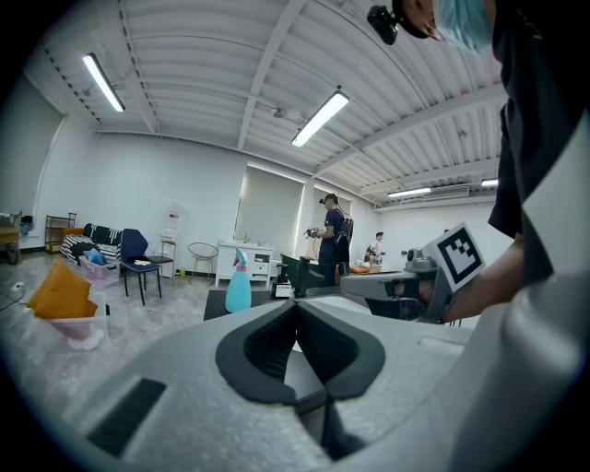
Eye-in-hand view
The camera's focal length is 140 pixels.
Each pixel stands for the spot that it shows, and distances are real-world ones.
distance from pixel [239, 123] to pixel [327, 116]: 1.66 m.
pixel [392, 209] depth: 4.56 m.
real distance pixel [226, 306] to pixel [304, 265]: 0.38 m.
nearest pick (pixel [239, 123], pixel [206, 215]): Pixel [239, 123].
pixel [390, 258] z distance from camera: 4.61 m.
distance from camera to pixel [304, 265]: 0.65 m.
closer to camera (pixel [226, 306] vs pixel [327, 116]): Pixel [226, 306].
